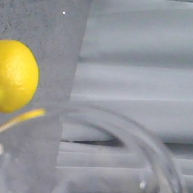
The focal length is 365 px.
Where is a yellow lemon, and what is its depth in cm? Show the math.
Pixel: (7, 75)
Edge pixels: (6, 40), (11, 112)
Size in pixels = sqrt((11 - 6)**2 + (112 - 40)**2) = 72 px
Real size ~ 6.9 cm
Distance = focal length * real size / size in pixels = 365 * 6.9 / 72 = 35.0 cm
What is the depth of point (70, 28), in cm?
71.8
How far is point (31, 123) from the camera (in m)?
0.106
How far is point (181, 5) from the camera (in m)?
0.772
